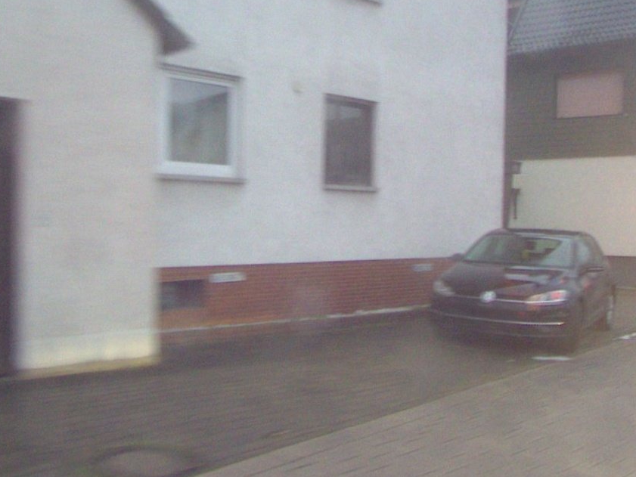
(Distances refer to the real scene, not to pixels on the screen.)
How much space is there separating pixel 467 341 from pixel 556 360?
4.03 ft

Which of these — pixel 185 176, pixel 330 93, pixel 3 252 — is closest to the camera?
pixel 3 252

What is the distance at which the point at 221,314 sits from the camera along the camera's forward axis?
31.3 ft

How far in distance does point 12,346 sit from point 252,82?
5014mm

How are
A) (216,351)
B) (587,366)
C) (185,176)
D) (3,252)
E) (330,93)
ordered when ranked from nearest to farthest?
(3,252)
(216,351)
(587,366)
(185,176)
(330,93)

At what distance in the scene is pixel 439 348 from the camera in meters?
8.84

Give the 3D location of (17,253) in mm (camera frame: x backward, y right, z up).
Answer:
(-6130, -2562, -123)

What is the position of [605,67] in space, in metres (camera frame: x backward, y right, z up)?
(-21.68, 7.69, 4.47)

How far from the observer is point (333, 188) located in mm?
11083

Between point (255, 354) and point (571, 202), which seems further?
point (571, 202)

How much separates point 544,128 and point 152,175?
52.7ft

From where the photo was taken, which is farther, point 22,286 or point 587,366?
point 587,366

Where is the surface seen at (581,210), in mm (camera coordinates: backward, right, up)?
(-21864, 7154, 734)

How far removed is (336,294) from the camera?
11186 millimetres

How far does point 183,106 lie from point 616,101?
1555 centimetres

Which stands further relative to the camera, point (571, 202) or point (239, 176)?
point (571, 202)

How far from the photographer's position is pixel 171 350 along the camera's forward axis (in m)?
7.93

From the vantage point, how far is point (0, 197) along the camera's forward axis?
6008 mm

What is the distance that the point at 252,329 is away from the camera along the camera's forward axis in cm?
940

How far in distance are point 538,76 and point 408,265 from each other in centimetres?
1203

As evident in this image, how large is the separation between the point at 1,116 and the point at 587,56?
18908 millimetres

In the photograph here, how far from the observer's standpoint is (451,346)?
9.24 meters

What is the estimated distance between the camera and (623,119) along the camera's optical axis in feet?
69.7
